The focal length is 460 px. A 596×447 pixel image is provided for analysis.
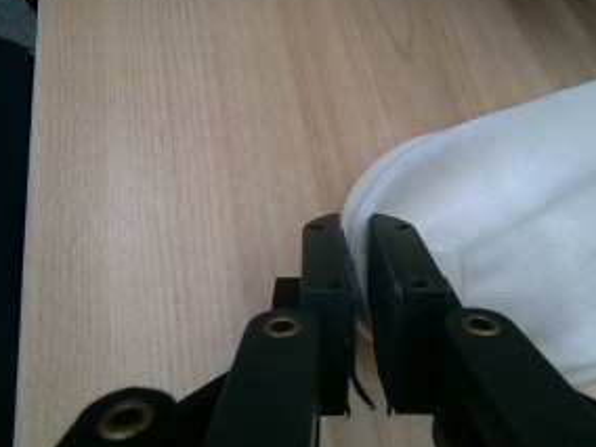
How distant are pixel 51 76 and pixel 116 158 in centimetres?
3.9

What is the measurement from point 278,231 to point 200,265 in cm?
2.4

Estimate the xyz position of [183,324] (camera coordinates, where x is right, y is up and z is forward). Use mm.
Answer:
(-30, -26, 121)

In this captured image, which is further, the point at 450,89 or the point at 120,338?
the point at 450,89

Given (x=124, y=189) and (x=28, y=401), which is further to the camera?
(x=124, y=189)

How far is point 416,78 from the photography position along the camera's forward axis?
0.519 feet

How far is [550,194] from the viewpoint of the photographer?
13.3cm

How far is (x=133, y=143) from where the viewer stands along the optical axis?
14.1 cm

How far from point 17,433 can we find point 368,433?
0.083m

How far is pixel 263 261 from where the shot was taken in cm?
12.9

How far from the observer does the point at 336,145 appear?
145 millimetres

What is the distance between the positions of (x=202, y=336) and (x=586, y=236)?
0.355 ft

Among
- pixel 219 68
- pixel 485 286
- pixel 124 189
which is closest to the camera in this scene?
pixel 485 286

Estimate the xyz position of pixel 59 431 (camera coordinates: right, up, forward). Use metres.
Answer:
(-0.056, -0.049, 0.109)

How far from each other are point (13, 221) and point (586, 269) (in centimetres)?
19.3

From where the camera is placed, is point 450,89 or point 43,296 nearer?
point 43,296

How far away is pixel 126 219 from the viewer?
0.431 ft

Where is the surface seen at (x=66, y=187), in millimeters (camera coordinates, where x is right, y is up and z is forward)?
(-67, 10, 134)

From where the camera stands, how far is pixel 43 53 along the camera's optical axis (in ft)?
0.502

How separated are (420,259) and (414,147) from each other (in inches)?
2.38

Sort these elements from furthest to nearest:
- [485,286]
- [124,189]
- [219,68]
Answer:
[219,68], [124,189], [485,286]

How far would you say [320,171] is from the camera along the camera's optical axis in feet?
0.463

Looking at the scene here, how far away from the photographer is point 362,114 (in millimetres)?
151
